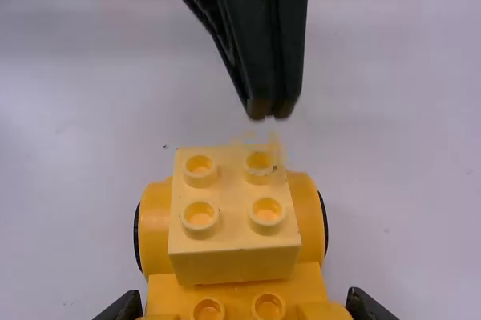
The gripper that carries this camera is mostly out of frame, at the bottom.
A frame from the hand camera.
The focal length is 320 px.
Input: does the light yellow block at column 235, row 233 fall within 6 cm of gripper tips
(Y/N)
Output: Y
